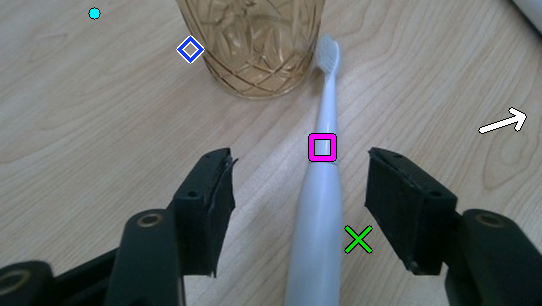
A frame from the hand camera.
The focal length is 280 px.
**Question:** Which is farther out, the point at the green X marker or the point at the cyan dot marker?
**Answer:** the point at the cyan dot marker

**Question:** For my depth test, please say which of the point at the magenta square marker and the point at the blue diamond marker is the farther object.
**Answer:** the point at the blue diamond marker

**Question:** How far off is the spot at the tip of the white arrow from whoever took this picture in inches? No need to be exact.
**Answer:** 7 inches

